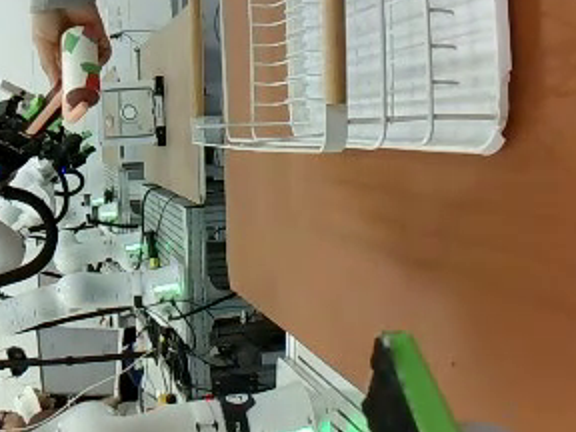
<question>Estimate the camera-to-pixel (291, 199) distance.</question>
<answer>It's roughly 104.9 cm from the lens.</answer>
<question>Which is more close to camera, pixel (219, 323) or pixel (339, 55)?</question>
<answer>That's pixel (339, 55).</answer>
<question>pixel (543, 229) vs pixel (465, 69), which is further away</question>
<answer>Pixel (465, 69) sits farther back.</answer>
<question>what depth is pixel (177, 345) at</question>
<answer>Around 245.4 cm.</answer>
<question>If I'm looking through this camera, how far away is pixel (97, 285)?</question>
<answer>279.8 cm from the camera.</answer>
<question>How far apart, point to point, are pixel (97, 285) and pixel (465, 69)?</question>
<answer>They're about 242.7 cm apart.</answer>
